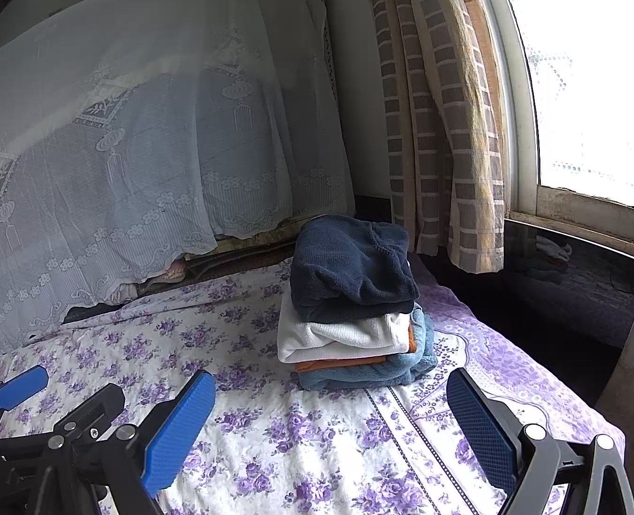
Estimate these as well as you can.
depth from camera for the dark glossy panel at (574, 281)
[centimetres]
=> 59.2 cm
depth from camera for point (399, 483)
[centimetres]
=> 21.7 cm
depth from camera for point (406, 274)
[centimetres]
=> 35.2 cm
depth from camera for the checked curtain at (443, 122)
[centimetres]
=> 45.5 cm
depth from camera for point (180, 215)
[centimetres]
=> 70.0 cm
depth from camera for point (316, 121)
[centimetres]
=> 82.6 cm
